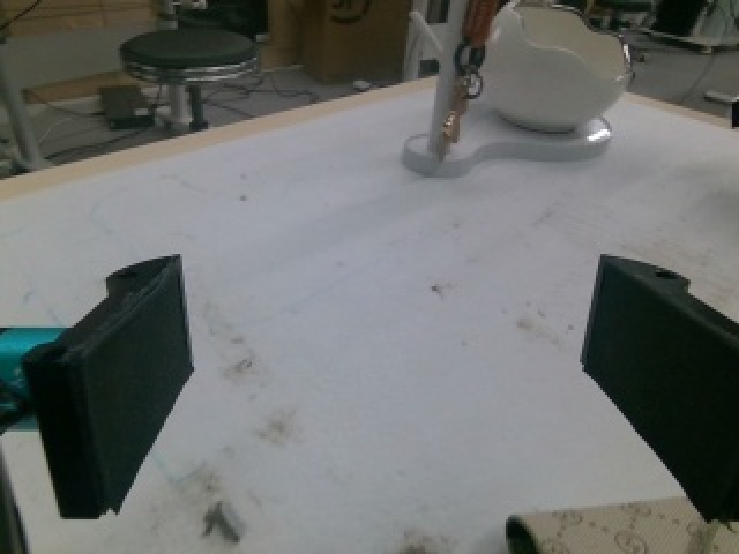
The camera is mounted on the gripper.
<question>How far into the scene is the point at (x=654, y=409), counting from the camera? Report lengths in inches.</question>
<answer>3.4 inches.</answer>
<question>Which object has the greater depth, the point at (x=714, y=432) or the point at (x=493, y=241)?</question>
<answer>The point at (x=493, y=241).</answer>
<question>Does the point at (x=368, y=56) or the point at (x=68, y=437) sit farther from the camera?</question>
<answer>The point at (x=368, y=56).</answer>
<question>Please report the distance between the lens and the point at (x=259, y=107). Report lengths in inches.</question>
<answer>89.5 inches.</answer>
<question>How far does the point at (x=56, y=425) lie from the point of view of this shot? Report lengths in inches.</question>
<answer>2.5 inches.</answer>
